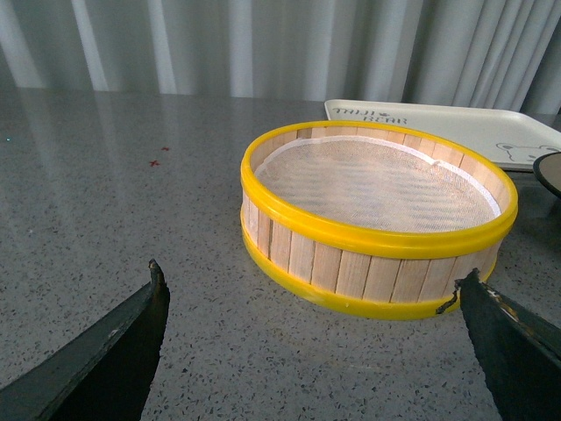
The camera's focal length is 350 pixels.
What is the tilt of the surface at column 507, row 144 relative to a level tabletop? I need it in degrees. 1
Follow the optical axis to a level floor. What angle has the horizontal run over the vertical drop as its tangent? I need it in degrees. 59
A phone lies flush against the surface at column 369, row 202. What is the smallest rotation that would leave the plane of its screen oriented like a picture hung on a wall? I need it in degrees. 89
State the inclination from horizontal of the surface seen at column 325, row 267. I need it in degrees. 89
